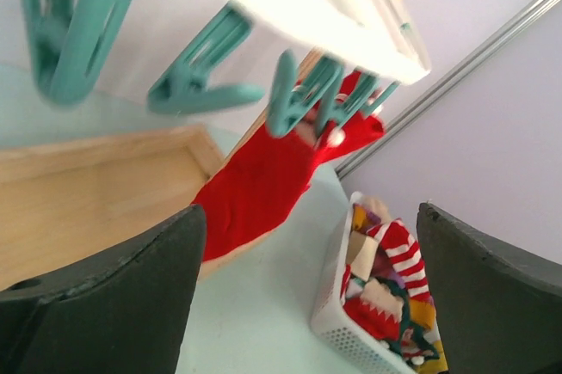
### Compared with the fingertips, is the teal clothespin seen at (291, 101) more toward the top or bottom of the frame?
top

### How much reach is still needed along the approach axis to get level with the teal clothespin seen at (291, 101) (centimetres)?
7.2 cm

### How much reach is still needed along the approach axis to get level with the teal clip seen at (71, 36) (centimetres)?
1.5 cm

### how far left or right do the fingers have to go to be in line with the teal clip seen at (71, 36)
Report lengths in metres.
left by 0.068 m

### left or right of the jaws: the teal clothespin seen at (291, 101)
left

